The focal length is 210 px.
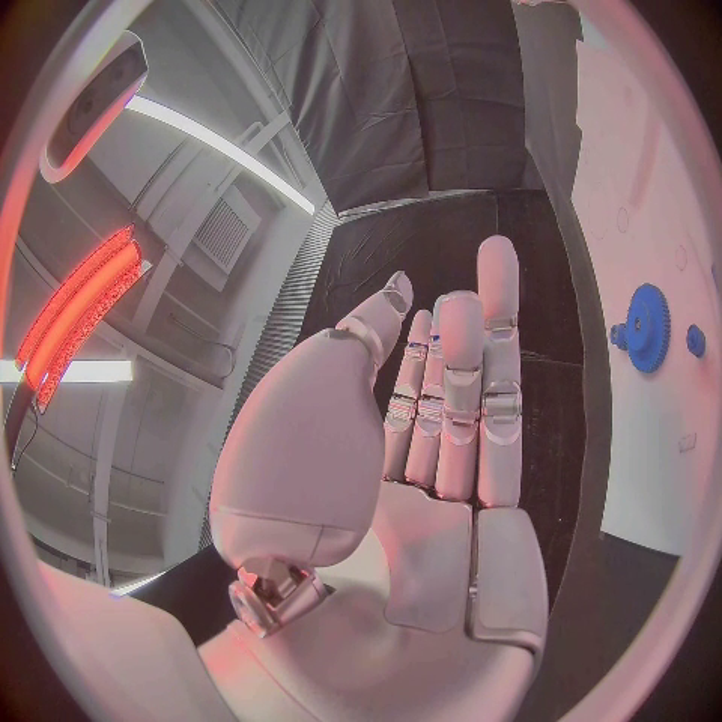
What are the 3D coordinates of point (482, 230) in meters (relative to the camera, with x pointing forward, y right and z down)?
(0.755, 0.528, -0.474)

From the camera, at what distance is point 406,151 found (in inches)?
32.70

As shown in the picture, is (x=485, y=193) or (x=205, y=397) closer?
(x=485, y=193)

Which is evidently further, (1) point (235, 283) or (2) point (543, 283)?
(1) point (235, 283)

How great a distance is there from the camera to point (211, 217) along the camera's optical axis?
3.715ft

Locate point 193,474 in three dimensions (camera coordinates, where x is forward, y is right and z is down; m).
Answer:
(1.073, -1.226, 0.643)

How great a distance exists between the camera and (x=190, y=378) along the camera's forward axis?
113.9 cm

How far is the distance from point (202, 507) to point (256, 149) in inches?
85.78

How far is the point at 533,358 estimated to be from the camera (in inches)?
22.29

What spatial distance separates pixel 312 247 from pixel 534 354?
1.339 m

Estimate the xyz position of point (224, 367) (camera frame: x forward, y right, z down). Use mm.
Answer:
(1220, -964, 28)

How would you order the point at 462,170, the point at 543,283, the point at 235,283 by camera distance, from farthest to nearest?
the point at 235,283 → the point at 462,170 → the point at 543,283

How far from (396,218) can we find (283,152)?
1591mm

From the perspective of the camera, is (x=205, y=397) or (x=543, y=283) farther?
(x=205, y=397)

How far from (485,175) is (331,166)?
2.818 ft

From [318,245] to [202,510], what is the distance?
1642mm

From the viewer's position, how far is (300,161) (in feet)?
5.671

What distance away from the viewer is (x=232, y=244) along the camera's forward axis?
133.3 cm

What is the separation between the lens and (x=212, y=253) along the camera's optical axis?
4.005 ft

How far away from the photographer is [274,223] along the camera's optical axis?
1.629 m

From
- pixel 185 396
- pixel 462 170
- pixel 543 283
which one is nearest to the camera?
pixel 543 283

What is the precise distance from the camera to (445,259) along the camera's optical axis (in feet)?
2.596

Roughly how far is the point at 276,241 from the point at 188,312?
2.882 feet
